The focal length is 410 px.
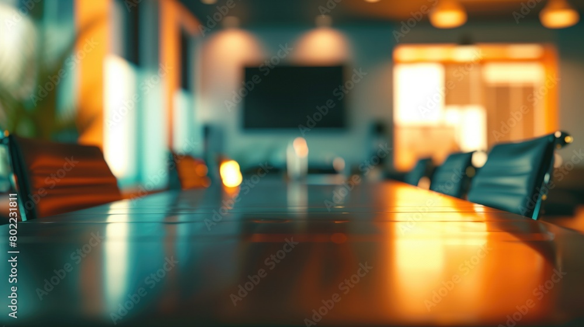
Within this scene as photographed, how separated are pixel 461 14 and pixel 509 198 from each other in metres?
3.06

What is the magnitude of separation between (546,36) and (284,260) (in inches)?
298

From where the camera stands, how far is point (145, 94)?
17.0 ft

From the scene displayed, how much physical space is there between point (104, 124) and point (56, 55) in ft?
5.15

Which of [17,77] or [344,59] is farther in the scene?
[344,59]

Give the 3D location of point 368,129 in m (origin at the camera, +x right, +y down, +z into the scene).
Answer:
(1.20, -0.54, 6.49)

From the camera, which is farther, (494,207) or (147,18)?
(147,18)

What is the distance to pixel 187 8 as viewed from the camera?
5871mm

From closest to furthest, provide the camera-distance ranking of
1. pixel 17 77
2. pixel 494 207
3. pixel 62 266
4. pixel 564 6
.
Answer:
pixel 62 266 < pixel 494 207 < pixel 17 77 < pixel 564 6

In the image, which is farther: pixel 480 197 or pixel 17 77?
pixel 17 77

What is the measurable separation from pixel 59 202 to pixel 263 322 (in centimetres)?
115

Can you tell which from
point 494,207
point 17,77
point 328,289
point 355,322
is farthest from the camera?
point 17,77

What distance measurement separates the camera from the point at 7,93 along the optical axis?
2.17 metres

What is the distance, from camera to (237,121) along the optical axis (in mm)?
6562

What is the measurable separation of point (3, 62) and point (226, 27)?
4595 millimetres

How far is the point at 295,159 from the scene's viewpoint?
609 cm

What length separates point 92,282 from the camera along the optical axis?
0.35 meters

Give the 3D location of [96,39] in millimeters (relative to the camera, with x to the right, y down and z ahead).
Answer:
(-1811, -1142, 3826)

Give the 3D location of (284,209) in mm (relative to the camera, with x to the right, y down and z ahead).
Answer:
(-17, 111, 989)

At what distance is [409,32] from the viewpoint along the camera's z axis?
6465mm

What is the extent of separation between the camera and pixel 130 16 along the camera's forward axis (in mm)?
4953

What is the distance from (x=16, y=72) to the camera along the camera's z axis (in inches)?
87.4

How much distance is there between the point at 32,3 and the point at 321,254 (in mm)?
2748
